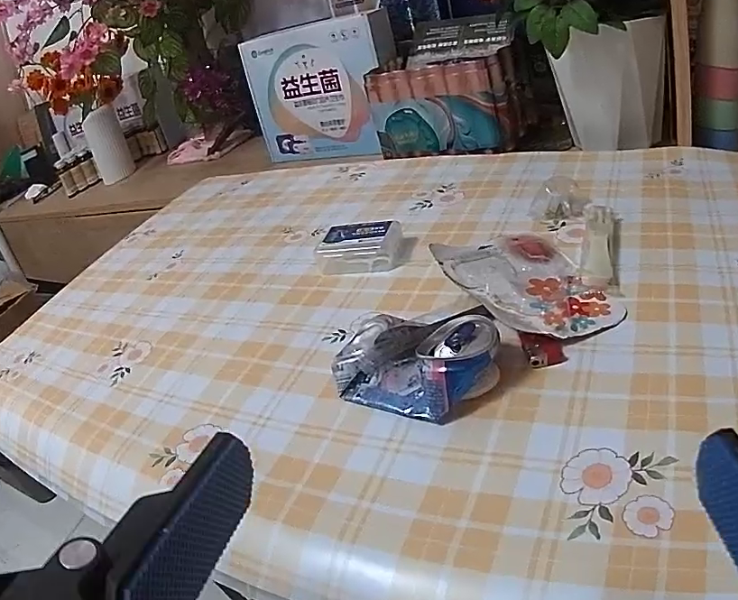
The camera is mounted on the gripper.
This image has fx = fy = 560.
Say which is nearer to the lens: the surface at (425, 366) or the surface at (328, 154). -> the surface at (425, 366)
Say which is nearer to the lens: the surface at (607, 487) or the surface at (663, 275). -> the surface at (607, 487)
Say which is nearer to the lens: the surface at (56, 536) or the surface at (648, 58). -> the surface at (648, 58)
Find the real distance, not the image one, between the surface at (607, 487) and the surface at (328, 154). Give it in centimetres. -> 79 centimetres
Looking at this photo, what's the depth of the surface at (664, 251)? Give it in centimetres. -> 43 centimetres
How far apart, point to point, are the surface at (56, 536) and the surface at (425, 366)? Give it in centimetres. -> 108 centimetres
